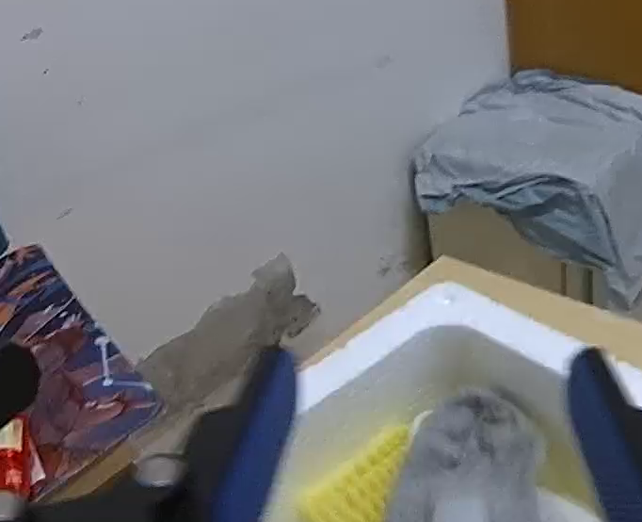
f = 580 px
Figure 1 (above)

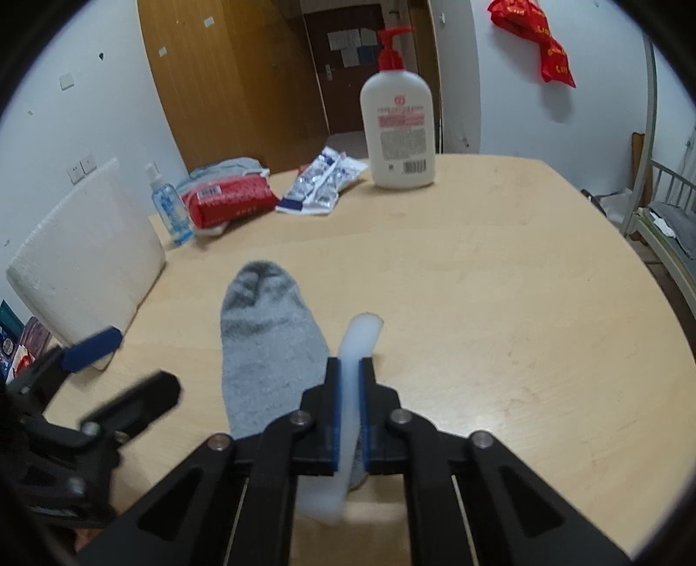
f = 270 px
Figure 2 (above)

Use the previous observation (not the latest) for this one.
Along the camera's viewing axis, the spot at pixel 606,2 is 1262 mm out.
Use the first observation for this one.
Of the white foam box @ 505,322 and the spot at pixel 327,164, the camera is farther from the spot at pixel 327,164.
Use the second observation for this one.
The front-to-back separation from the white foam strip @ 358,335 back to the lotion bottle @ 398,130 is 112 mm.
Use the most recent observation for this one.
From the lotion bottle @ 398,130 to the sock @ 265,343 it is 250 mm.
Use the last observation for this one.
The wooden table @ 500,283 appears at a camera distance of 183 mm.
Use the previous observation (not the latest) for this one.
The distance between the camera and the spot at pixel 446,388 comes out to 242 mm.
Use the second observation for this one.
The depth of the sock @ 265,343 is 174 mm.
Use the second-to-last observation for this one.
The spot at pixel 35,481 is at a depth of 401 mm.
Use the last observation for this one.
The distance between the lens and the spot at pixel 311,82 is 2524 mm.
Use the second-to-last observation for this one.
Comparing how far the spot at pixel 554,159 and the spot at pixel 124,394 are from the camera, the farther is the spot at pixel 554,159.
